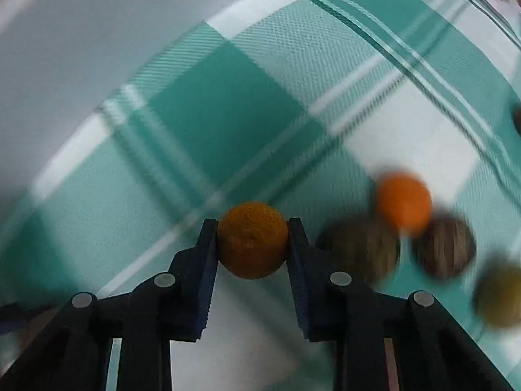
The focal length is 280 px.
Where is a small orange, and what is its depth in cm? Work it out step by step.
Location: (252, 239)
Edges: (217, 240), (288, 240)
Size in the image = 288 - 217 = 71 px
Real size ≈ 2.8 cm
Depth = focal length · real size / size in the image = 280 · 2.8 / 71 = 11.0 cm
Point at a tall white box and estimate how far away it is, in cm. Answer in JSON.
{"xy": [88, 3], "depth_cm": 10.8}
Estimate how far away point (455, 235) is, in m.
0.110
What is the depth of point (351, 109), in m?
0.160
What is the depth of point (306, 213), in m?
0.143
